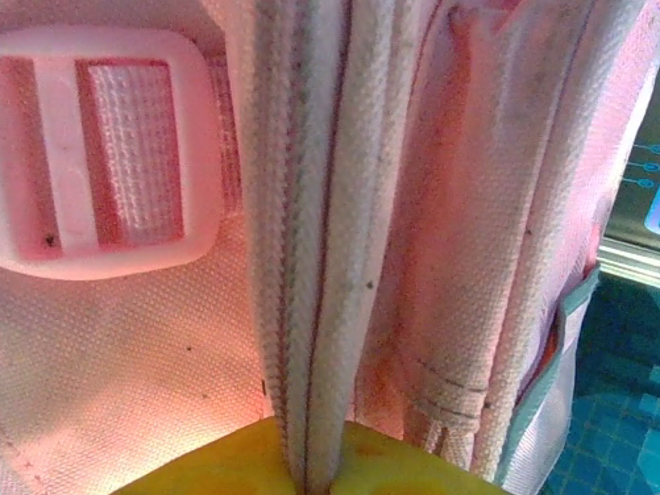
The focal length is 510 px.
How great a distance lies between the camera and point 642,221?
28.05 inches

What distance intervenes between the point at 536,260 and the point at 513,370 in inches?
0.79

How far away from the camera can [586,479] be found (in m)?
0.71

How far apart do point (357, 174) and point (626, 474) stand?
812 millimetres

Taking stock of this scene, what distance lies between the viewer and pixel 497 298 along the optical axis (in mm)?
86

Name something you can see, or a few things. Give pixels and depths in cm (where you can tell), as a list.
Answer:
- white plastic strap buckle [57, 146]: 7.3 cm
- pale zip band [307, 212]

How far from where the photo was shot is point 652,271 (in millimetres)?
766

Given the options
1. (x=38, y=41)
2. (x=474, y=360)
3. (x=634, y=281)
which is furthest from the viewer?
(x=634, y=281)

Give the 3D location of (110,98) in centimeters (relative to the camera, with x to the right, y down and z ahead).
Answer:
(-3.2, -2.2, 7.3)

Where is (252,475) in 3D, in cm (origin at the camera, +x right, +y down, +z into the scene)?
(-1.1, 3.2, 6.9)

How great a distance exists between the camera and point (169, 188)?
0.08 metres

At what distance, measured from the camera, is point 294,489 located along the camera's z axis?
0.217ft

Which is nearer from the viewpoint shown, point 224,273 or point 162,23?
point 162,23

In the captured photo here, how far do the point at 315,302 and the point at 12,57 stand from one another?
0.05 metres

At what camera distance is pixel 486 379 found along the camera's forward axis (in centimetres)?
9.0

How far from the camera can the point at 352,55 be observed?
0.200 feet

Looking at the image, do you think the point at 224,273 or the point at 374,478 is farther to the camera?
the point at 224,273

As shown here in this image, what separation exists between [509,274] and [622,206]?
28.20 inches
